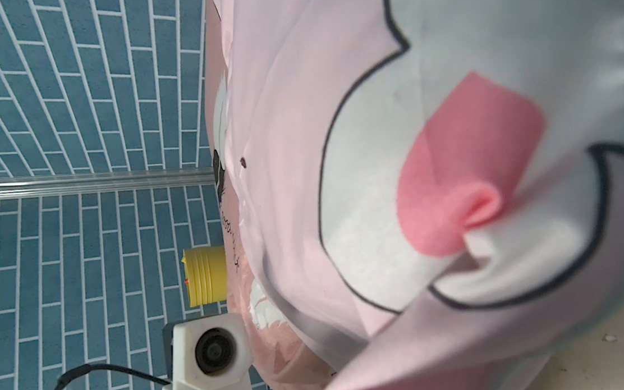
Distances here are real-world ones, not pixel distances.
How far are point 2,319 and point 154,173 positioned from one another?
0.43m

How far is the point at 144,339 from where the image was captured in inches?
32.15

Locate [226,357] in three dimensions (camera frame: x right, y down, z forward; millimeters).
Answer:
(-41, 73, 174)

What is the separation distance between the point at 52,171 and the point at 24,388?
1.436ft

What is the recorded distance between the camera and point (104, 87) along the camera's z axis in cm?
73.8

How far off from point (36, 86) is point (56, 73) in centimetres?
4.9

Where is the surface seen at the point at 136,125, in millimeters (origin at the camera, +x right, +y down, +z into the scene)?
(-385, -137, 839)

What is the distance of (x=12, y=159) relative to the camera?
809 millimetres

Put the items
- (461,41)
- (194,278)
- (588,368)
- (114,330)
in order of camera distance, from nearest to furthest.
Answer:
1. (461,41)
2. (588,368)
3. (194,278)
4. (114,330)

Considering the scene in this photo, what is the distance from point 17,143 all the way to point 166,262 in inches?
14.97

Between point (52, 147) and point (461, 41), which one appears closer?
point (461, 41)

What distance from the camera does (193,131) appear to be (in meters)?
0.91

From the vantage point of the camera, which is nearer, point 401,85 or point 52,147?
point 401,85

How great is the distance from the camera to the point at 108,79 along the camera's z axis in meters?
0.73

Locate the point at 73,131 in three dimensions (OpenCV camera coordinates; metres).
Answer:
(-0.501, -0.121, 0.801)

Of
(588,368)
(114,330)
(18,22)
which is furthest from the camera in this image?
(114,330)

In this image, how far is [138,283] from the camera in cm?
86.9

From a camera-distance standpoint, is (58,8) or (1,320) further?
(1,320)

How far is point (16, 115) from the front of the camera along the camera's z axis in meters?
0.73

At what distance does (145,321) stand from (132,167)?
35.3 cm

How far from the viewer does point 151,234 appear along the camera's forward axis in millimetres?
929

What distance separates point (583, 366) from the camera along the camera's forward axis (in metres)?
0.19

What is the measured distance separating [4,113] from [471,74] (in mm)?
894
